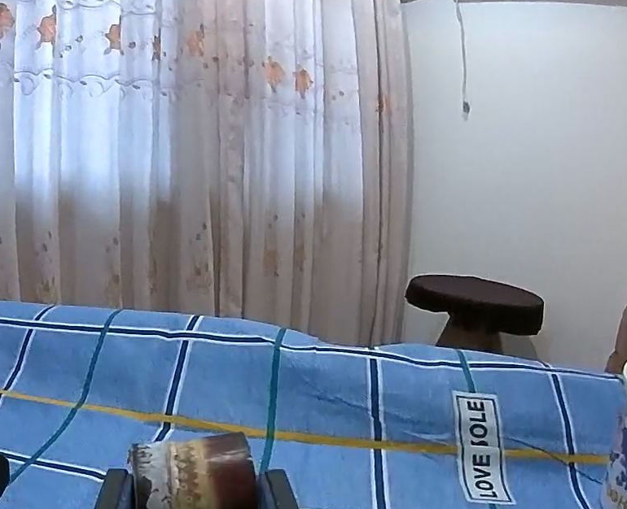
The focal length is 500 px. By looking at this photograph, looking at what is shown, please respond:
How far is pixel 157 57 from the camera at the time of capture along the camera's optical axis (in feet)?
4.40

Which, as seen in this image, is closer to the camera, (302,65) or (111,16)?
(111,16)

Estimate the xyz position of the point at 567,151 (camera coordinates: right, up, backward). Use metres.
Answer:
(1.244, 0.541, -2.174)

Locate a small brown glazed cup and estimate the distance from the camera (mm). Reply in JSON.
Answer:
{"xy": [196, 501], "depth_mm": 101}

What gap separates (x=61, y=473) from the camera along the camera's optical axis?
0.859 feet

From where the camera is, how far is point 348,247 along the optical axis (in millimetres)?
2141

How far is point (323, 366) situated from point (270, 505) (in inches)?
10.82

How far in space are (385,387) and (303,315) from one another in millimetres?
1615

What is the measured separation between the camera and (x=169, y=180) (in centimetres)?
143.1

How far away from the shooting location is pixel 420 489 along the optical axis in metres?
0.29

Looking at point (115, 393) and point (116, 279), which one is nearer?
point (115, 393)

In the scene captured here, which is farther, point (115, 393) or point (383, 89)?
point (383, 89)

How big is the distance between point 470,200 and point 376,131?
0.59 meters

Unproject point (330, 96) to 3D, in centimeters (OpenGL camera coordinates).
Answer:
(9.4, 66.5, -203.9)

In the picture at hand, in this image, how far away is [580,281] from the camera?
217.8 cm

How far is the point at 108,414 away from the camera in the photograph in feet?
1.12

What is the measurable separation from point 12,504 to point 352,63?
2125 mm

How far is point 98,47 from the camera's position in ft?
3.85
